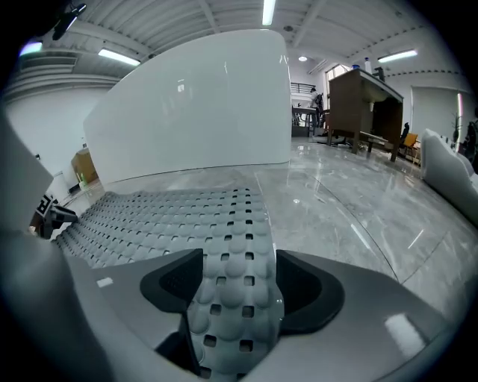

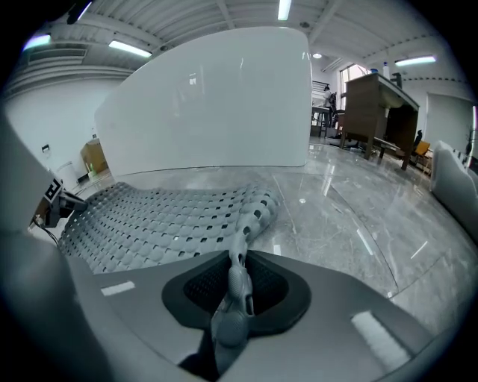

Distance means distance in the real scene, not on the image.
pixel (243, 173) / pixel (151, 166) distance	0.503 meters
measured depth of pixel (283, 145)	0.376 meters
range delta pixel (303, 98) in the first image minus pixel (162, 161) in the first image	4.803 meters
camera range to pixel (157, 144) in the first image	0.404 meters
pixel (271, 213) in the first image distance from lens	0.180 meters
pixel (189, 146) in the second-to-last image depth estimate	0.406 meters
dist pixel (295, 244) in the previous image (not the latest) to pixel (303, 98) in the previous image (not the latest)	8.682 meters
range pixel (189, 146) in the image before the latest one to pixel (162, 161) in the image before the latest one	0.157 meters
